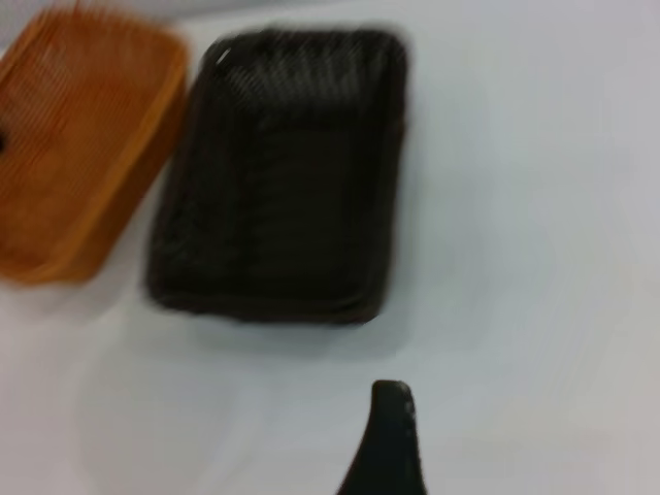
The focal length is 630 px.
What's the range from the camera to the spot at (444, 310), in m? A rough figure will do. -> Approximately 0.53 m
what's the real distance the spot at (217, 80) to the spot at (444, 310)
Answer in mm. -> Approximately 311 mm
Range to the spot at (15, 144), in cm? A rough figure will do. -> Approximately 74 cm
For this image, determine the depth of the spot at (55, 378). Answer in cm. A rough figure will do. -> Approximately 58 cm
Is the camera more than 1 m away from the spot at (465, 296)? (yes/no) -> No
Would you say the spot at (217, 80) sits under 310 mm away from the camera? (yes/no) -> No
